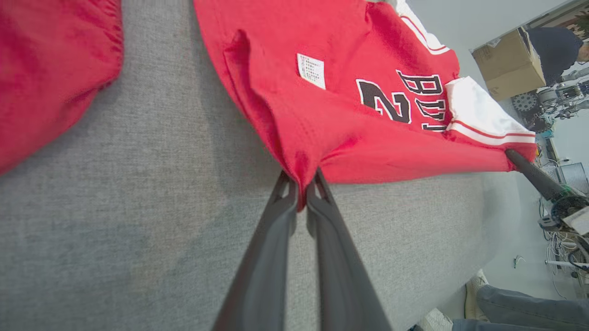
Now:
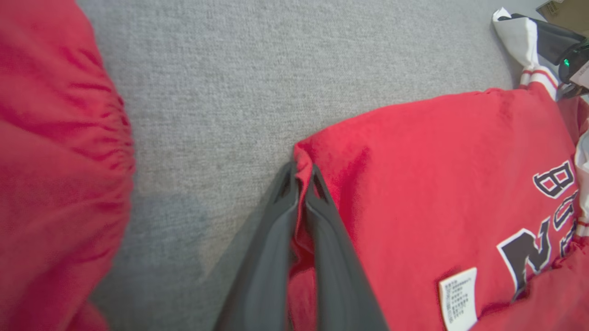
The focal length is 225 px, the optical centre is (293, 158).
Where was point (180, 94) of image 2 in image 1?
out of view
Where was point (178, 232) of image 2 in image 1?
[141, 59]
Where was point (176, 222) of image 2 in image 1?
[142, 54]
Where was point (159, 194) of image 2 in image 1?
[134, 35]
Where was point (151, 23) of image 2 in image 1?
out of view
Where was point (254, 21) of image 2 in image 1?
out of view
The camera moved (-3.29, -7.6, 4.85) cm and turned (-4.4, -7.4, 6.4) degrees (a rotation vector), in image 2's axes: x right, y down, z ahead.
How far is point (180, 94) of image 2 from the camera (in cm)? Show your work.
In image 1: out of view, so can't triangulate
Depth by eye ≈ 7.9 cm
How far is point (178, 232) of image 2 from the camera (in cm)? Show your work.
In image 1: (141, 59)
Lens distortion: small
Corrected for the turn = (141, 59) rotated by (4.4, 7.4, -6.4) degrees = (166, 62)
Shift in y = 62 - 232 = -170 px
Pixels from centre = 62 - 158 = -96 px
Depth = (focal length * move down - pixels from centre * move ahead) / shift = (225 * (-7.6) - (-96) * 4.85) / (-170) = (-1710 - (-465.6)) / (-170) = -1244.4 / (-170) = 7.3 cm
